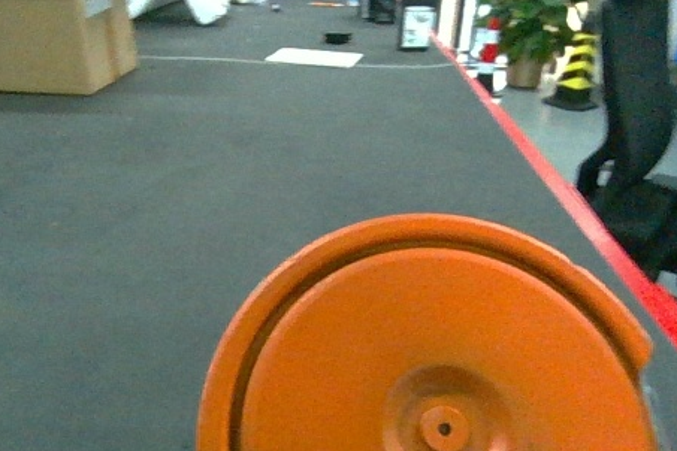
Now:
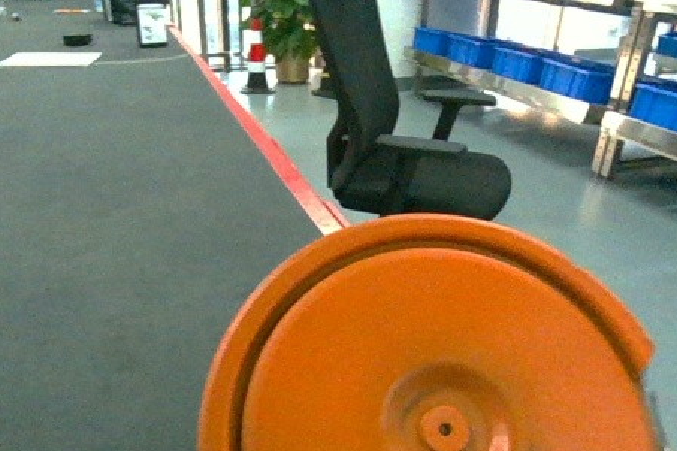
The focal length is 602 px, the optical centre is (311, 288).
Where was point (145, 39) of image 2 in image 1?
[406, 42]
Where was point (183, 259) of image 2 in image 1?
hidden
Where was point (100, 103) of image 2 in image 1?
[369, 113]
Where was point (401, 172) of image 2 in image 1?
[672, 218]
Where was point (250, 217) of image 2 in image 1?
hidden
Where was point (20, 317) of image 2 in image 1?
hidden
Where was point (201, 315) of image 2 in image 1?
hidden
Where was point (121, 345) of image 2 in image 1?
hidden
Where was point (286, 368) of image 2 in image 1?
moved
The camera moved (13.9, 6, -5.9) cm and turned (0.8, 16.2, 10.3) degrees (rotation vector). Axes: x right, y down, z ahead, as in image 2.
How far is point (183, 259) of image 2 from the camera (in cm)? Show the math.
Same point in image 1: hidden, so can't triangulate
Depth ≈ 60.9 cm
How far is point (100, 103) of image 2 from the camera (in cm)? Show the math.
Same point in image 1: (369, 113)
Lens distortion: small
Corrected for the turn = (369, 113) rotated by (-0.8, -16.2, -10.3) degrees = (166, 126)
Shift in x = 166 - 100 = 66 px
Pixels from centre = 166 - 311 = -145 px
Depth = (focal length * move right - pixels from centre * move ahead) / shift = (602 * 13.9 - (-145) * (-5.9)) / 66 = (8367.8 - 855.5) / 66 = 7512.3 / 66 = 113.8 cm
